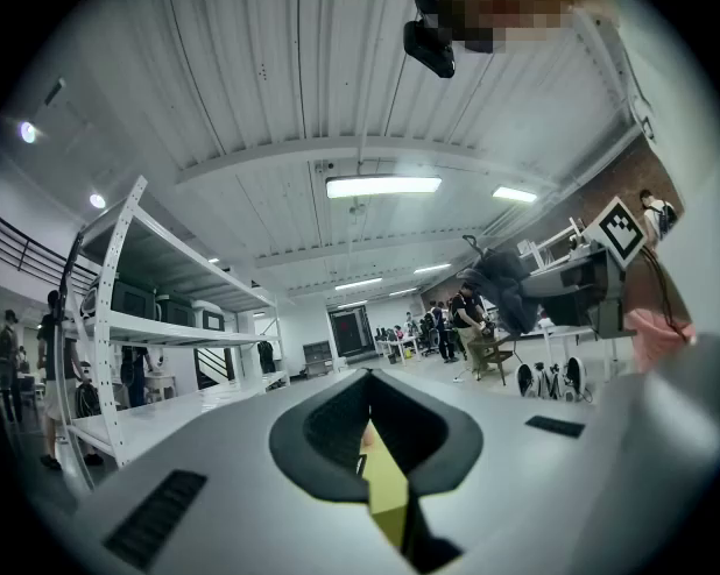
| the surface at x=270, y=148 range from camera (cm) | 112 |
| distance from camera to the surface at x=510, y=268 (cm) | 18 |
| range to the surface at x=508, y=260 (cm) | 18 |
| nearest pick (the surface at x=280, y=132, the surface at x=344, y=264) | surface at x=280, y=132 |
| estimated depth of the surface at x=399, y=241 (cm) | 326 |
| the surface at x=204, y=234 depth estimate (cm) | 155 |
